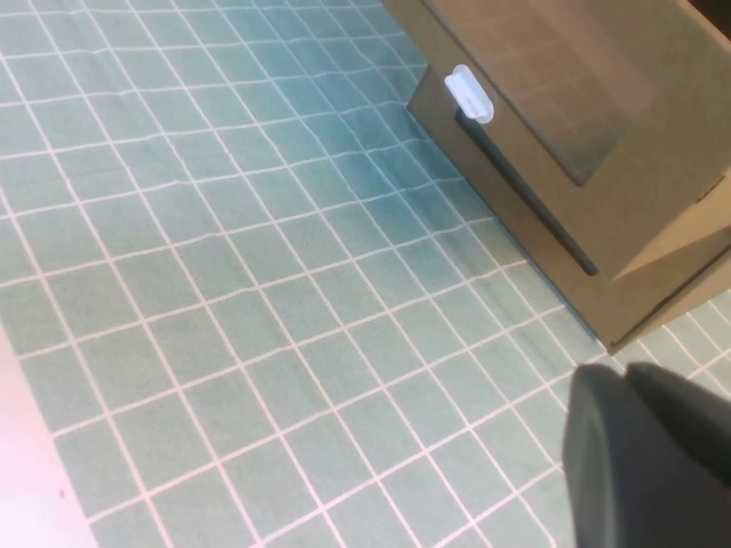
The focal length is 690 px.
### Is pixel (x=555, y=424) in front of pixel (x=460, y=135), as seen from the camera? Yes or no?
Yes

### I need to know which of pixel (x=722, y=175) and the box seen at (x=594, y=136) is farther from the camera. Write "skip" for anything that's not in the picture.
box seen at (x=594, y=136)

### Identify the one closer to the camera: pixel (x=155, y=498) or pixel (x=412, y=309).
pixel (x=155, y=498)

